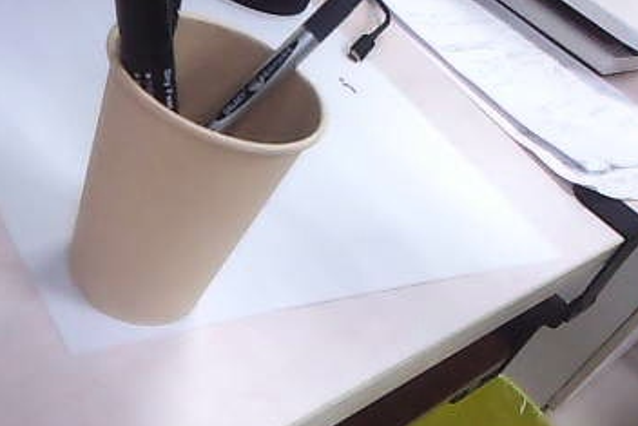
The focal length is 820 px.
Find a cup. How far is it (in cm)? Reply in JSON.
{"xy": [173, 189], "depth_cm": 24.7}
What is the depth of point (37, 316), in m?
0.281
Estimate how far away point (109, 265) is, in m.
0.277
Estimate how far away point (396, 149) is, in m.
0.482
